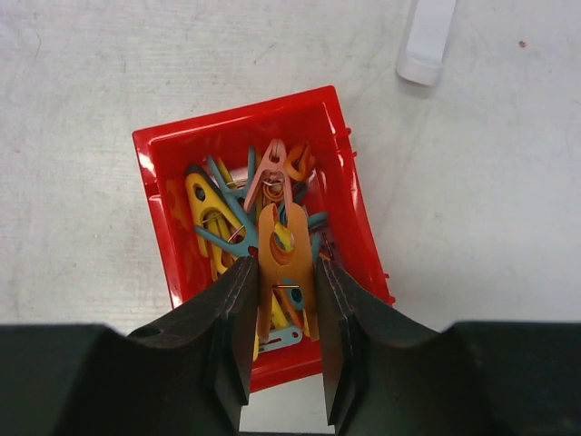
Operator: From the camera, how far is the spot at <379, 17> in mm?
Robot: 289
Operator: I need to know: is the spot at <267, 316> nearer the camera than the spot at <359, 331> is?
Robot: no
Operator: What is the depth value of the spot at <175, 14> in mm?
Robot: 281
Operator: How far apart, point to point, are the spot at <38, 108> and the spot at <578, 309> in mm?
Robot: 460
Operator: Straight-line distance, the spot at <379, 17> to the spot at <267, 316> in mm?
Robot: 264
